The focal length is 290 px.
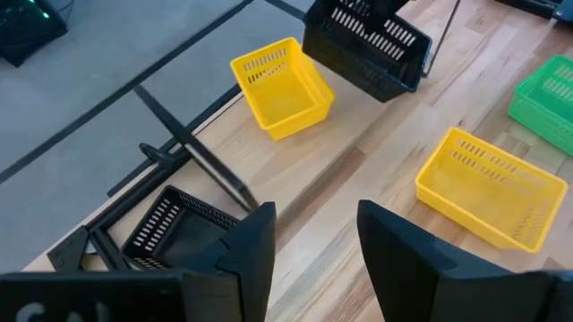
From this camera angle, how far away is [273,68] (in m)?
0.51

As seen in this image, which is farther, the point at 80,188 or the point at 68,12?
the point at 68,12

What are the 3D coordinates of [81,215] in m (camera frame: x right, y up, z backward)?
(-1.067, -0.265, -1.477)

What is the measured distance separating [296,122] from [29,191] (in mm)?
1856

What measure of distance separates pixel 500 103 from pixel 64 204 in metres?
1.90

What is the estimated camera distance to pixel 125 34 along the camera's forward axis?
84.65 inches

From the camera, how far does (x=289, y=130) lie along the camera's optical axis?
45.4 centimetres

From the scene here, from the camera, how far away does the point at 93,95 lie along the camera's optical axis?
188.5 centimetres

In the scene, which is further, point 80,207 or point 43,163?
point 43,163

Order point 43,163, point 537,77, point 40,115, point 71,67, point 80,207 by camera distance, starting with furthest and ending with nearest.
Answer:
point 71,67 > point 40,115 > point 43,163 > point 80,207 > point 537,77

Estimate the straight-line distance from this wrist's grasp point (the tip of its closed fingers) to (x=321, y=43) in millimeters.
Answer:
311

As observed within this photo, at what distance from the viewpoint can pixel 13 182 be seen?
5.354ft

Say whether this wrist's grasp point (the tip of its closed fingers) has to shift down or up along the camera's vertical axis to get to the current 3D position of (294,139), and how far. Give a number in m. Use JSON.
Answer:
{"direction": "up", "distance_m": 0.056}

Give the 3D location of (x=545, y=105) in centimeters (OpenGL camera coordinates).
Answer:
(43.0, 9.8, -48.0)

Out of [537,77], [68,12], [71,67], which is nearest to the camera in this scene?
[537,77]

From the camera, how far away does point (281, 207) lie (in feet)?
1.33

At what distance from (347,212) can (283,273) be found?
0.13m

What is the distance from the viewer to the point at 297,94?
0.50 meters

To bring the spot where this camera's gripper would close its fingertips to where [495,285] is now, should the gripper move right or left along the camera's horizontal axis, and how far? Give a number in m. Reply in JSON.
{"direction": "right", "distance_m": 0.021}

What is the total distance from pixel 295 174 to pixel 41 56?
266.2 centimetres

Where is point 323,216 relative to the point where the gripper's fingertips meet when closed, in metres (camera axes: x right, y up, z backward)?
(0.041, -0.059, -0.325)

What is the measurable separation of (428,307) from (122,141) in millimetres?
1901

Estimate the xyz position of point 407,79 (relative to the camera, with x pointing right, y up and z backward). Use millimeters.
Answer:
(154, 110, -376)

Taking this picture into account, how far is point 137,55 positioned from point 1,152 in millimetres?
1009

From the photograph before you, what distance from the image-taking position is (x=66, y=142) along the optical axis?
1.72m

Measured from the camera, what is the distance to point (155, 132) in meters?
1.67

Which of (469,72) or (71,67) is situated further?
(71,67)
